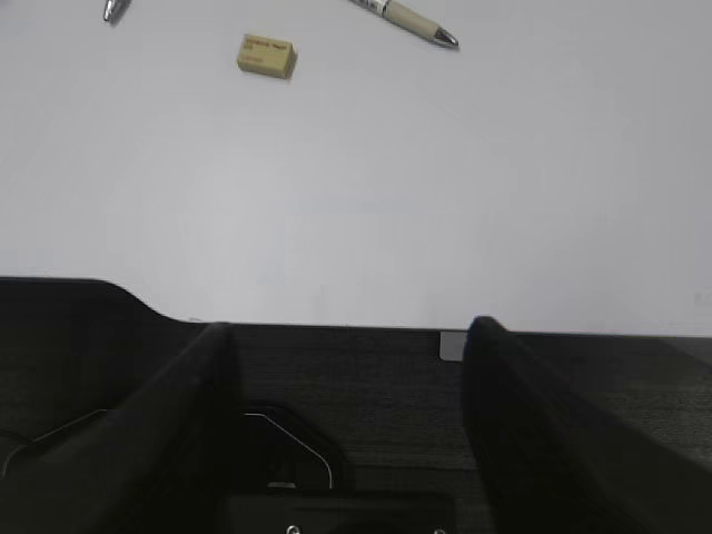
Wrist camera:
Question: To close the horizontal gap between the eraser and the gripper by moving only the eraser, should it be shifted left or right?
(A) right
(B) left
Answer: A

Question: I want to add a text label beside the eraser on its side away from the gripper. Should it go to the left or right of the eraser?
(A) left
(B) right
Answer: A

